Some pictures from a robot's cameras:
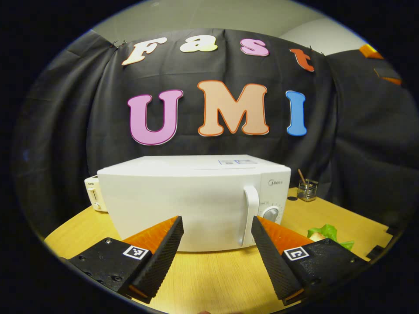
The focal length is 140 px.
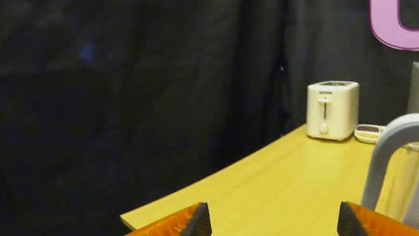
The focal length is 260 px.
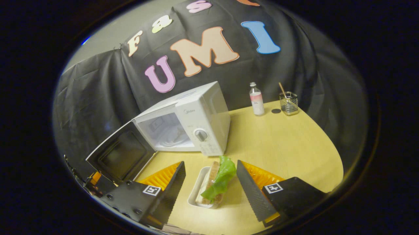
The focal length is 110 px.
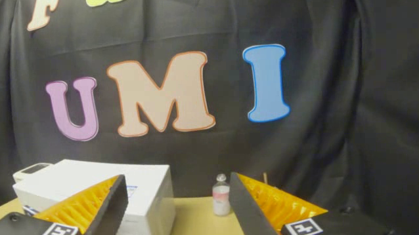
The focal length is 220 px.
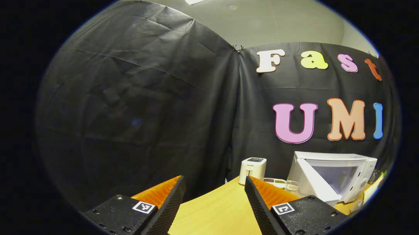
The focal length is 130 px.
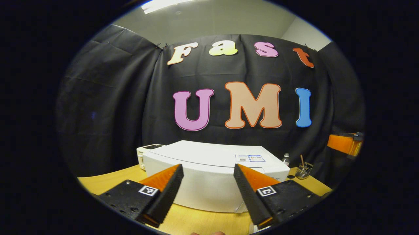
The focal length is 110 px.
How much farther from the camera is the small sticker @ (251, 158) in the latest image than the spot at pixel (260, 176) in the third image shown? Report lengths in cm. 18.5 cm
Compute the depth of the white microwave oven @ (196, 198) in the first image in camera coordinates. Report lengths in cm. 22.9 cm
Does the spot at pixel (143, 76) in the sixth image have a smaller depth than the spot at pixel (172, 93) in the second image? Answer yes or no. No
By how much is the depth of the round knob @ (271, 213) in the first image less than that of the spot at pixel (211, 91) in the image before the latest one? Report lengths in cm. 52.3 cm
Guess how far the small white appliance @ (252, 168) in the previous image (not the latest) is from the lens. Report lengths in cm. 56.9 cm
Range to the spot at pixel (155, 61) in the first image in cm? 58.7 cm
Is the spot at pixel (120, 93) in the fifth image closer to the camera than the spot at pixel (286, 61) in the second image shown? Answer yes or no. Yes
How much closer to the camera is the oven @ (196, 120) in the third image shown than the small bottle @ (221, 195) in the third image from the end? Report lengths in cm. 34.2 cm
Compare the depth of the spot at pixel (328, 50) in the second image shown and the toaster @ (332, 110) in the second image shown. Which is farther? The spot at pixel (328, 50) in the second image shown
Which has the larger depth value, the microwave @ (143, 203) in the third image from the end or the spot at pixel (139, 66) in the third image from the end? The spot at pixel (139, 66) in the third image from the end
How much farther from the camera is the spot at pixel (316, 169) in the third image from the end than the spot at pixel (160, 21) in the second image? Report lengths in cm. 20.4 cm
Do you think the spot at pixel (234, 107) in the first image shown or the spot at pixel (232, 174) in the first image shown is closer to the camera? The spot at pixel (232, 174) in the first image shown
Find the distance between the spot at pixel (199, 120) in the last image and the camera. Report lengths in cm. 62.5 cm
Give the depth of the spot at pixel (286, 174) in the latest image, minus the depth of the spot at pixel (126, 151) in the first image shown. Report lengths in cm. -48.8 cm
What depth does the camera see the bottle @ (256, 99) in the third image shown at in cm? 44.1 cm
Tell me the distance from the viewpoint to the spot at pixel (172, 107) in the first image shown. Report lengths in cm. 59.3 cm
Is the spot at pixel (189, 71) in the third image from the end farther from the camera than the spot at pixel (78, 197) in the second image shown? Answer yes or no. Yes
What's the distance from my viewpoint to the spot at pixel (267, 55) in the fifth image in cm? 90.9 cm
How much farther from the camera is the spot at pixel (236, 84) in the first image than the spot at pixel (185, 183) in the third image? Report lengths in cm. 29.8 cm
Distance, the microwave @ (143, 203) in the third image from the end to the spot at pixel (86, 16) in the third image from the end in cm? 80.2 cm
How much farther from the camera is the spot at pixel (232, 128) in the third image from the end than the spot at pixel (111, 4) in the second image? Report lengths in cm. 24.7 cm
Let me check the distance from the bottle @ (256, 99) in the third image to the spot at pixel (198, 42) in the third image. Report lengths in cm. 50.2 cm
